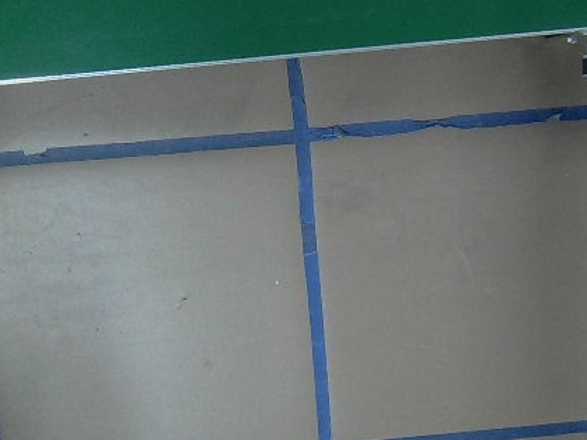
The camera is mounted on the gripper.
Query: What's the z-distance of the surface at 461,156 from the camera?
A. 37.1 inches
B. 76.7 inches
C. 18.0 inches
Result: C. 18.0 inches
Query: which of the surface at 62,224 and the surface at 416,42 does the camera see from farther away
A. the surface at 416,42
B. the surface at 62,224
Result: B. the surface at 62,224
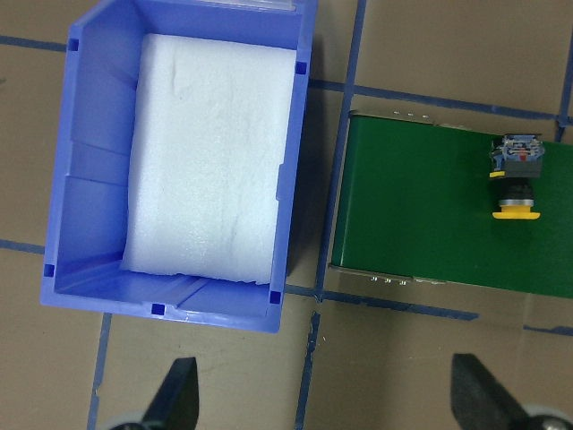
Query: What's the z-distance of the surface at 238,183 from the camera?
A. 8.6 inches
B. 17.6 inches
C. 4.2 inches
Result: B. 17.6 inches
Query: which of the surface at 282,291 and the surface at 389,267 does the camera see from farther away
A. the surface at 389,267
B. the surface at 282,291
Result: A. the surface at 389,267
